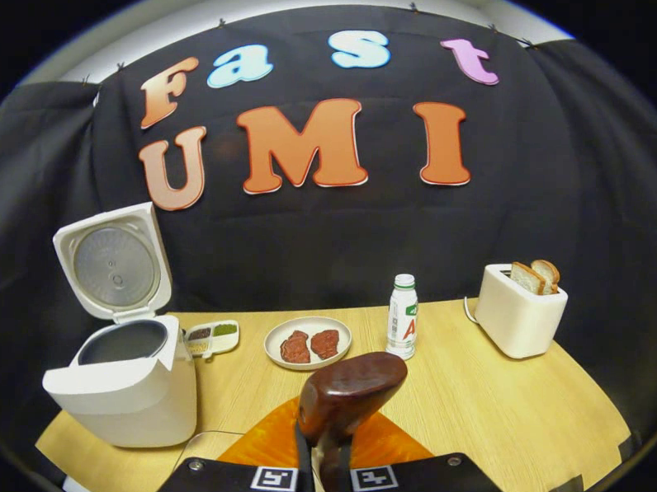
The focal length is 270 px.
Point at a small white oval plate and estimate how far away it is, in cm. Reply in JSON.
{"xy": [309, 324], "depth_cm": 68.8}
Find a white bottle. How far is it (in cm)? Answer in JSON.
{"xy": [401, 334], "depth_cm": 49.4}
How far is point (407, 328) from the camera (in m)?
0.485
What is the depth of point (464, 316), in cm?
63.4
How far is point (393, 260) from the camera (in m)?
0.788
